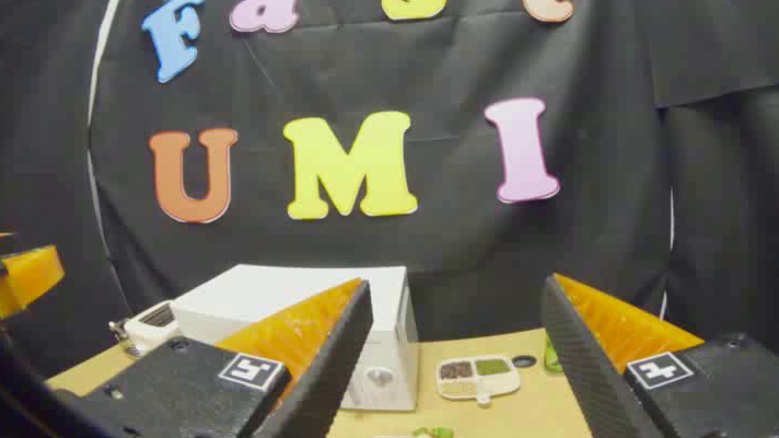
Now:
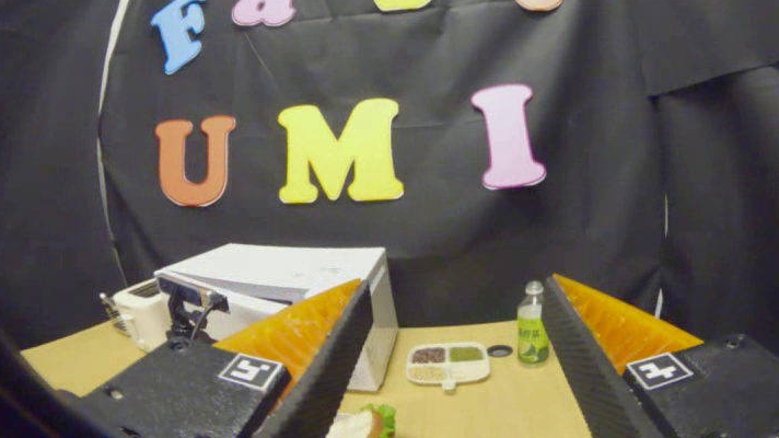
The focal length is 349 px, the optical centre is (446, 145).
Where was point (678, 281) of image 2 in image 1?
[684, 286]
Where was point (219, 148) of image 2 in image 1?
[220, 162]
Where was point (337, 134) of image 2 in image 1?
[347, 147]
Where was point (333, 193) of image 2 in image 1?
[344, 208]
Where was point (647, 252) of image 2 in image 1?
[653, 258]
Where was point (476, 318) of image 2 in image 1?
[495, 329]
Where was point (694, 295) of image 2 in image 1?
[699, 298]
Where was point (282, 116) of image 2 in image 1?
[288, 129]
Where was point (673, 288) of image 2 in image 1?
[678, 292]
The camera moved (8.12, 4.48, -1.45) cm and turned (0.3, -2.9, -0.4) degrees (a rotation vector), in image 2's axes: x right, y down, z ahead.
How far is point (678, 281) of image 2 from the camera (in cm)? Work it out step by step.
Match in image 1: (684, 286)
Lens distortion: too large to triangulate
Depth ≈ 70.6 cm
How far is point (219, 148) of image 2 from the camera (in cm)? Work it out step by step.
Match in image 1: (220, 162)
Lens distortion: too large to triangulate
Depth ≈ 87.7 cm
